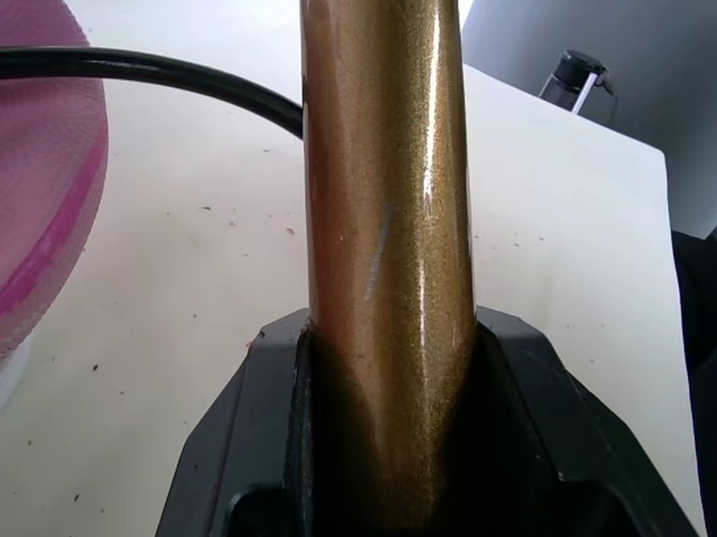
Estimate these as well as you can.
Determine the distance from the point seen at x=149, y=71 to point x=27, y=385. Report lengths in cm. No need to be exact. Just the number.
11

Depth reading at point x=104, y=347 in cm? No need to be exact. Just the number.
17

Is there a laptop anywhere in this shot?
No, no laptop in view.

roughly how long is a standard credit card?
A standard credit card is about 8.6 cm long.

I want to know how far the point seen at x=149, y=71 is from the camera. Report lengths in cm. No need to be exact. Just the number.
12

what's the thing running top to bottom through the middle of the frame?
a shiny bronze-brown cylinder

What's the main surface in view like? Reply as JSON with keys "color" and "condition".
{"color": "white", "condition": "scattered with small dark and pink specks"}

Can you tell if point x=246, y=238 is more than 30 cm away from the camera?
No

